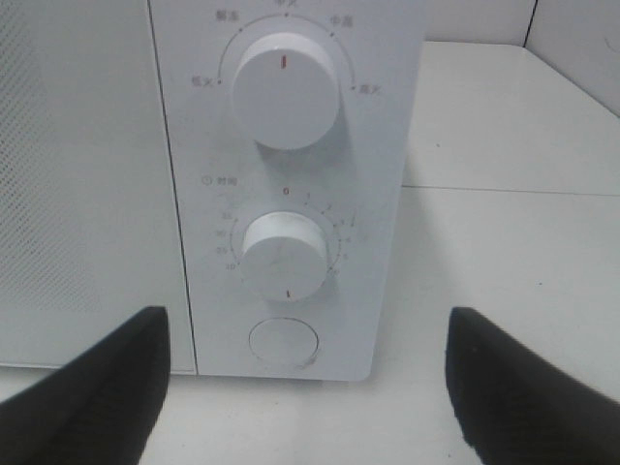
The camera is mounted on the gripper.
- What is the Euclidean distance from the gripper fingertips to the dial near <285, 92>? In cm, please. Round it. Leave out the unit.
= 9
